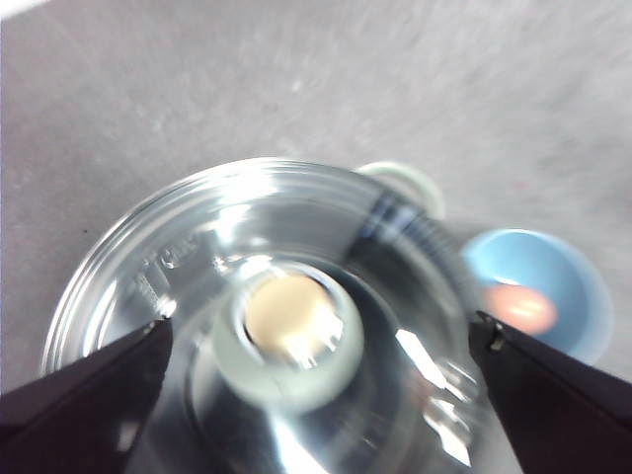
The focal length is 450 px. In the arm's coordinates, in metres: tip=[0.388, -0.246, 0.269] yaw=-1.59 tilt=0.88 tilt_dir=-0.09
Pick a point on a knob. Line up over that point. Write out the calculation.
Knob: pixel (289, 340)
Going straight down, the gripper lands at: (309, 388)
Offset right in the picture ≈ -0.009 m
Offset up in the picture ≈ 0.015 m
Picture right, in the arm's axes = (cos(yaw), sin(yaw)) = (cos(-1.59), sin(-1.59)) = (-0.019, -1.000)
Picture up, in the arm's axes = (-sin(yaw), cos(yaw)) = (1.000, -0.019)
Move = offset right * picture right + offset up * picture up = -0.009 * (-0.019, -1.000) + 0.015 * (1.000, -0.019) = (0.015, 0.009) m
Target = tip + move = (0.388, -0.246) + (0.015, 0.009) = (0.403, -0.237) m
Length of the move = sqrt(0.015^2 + 0.009^2) = 0.017 m
Lined up to begin with (within 0.02 m)? 0.017 < 0.02, so yes
